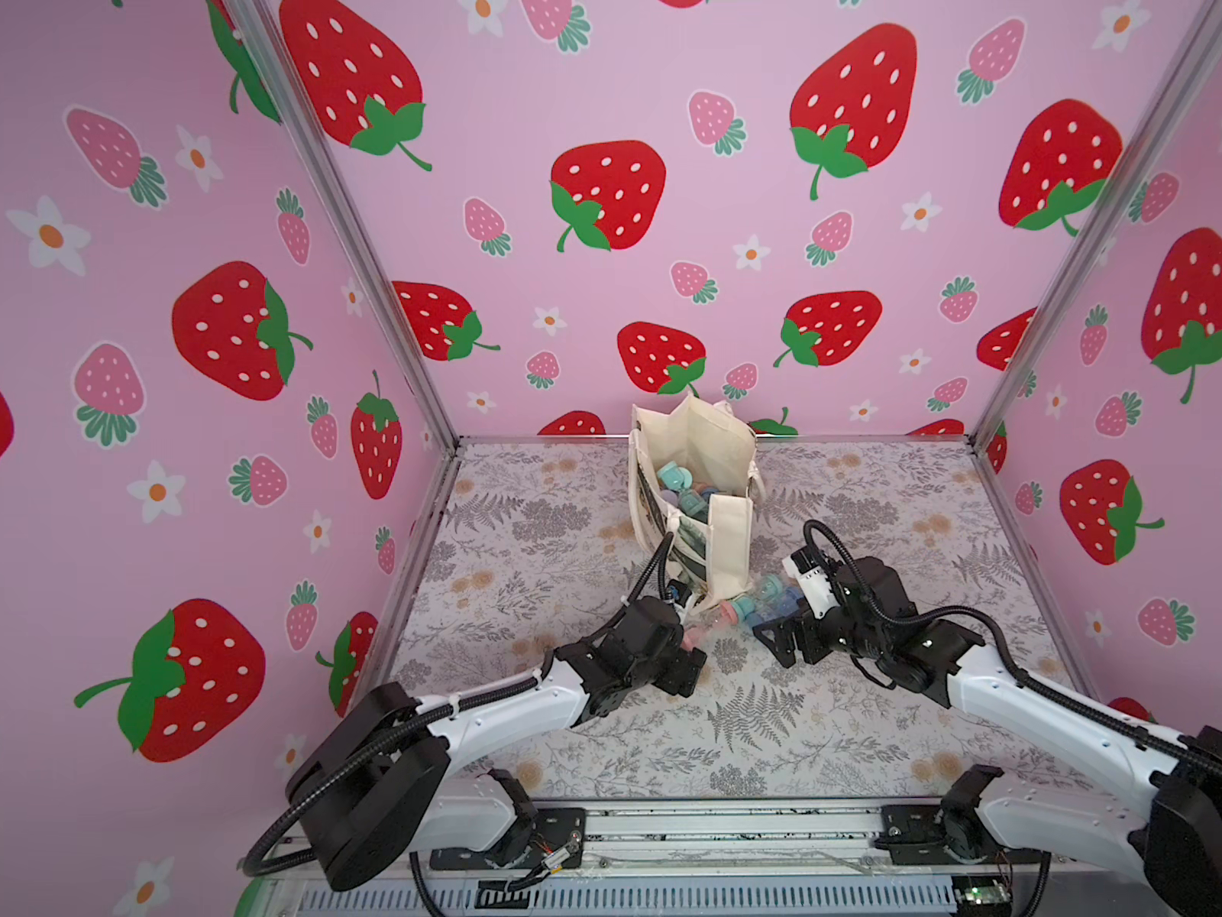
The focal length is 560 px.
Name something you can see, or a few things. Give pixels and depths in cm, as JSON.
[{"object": "aluminium base rail", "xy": [642, 860], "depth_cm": 74.3}, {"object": "left aluminium corner post", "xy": [325, 166], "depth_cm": 80.9}, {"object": "aluminium corner frame post", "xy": [1115, 199], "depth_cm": 85.4}]
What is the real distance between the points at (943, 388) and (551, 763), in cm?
103.1
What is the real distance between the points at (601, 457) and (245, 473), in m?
0.630
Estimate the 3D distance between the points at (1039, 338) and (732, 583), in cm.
73.4
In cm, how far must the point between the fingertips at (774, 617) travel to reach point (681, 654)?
15.3
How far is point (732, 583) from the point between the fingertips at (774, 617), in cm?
17.1
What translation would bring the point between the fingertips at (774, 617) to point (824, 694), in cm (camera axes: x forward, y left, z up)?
6.2, -9.0, -13.5
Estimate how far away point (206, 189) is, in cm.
64.5
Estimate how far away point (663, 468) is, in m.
0.964
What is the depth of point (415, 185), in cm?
85.0
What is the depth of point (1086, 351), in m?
0.952
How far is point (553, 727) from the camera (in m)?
0.577
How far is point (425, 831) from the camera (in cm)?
50.1
